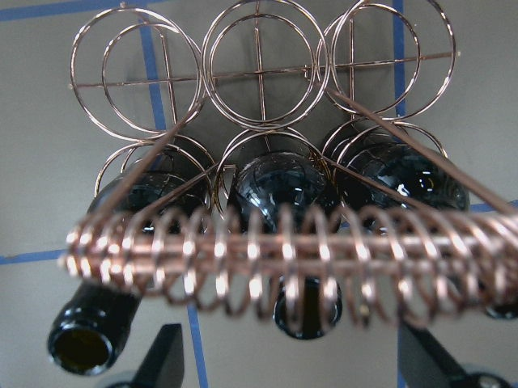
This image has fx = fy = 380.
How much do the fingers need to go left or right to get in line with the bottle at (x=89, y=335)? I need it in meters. left 0.075
